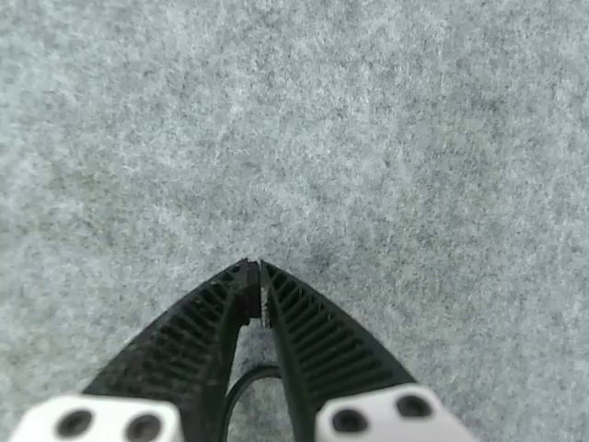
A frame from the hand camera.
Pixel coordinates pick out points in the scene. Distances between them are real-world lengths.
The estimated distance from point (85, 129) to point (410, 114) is 4 inches.
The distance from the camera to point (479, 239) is 6 inches.
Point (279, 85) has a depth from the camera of 6 inches.
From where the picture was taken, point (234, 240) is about 5 inches away.
